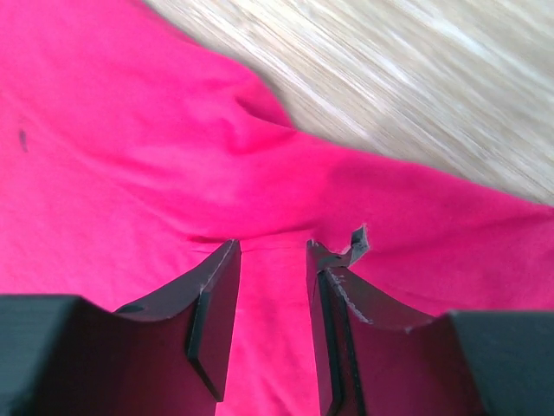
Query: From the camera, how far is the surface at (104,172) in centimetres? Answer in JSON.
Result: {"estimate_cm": 23.2}
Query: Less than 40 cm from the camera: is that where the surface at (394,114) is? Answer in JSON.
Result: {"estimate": true}
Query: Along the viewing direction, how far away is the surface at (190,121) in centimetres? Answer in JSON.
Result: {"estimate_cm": 20.3}
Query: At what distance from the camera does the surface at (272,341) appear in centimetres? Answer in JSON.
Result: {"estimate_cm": 19.9}
